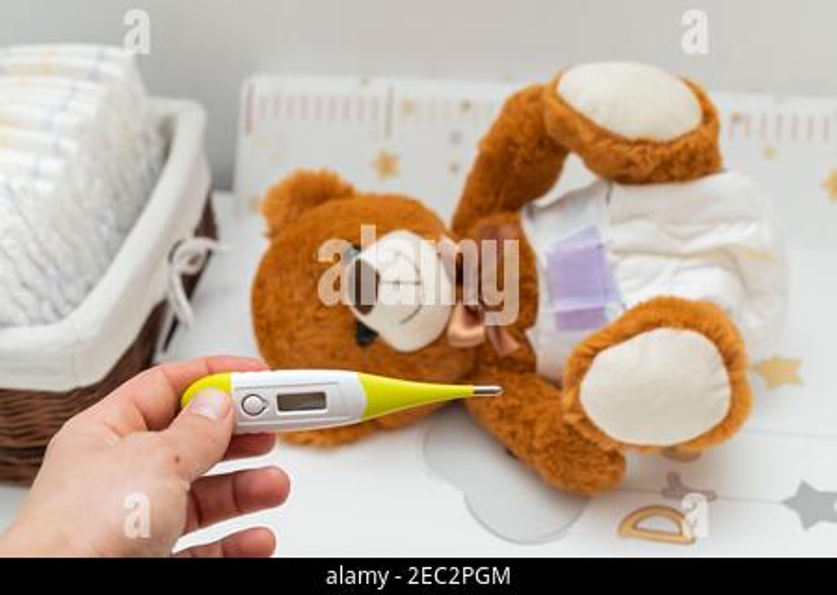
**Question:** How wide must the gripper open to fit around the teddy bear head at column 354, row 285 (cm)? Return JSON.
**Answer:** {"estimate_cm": 13.8}

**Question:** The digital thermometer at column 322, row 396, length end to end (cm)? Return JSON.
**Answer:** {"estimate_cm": 13.4}

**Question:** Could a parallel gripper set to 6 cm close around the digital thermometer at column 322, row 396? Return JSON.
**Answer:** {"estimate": true}

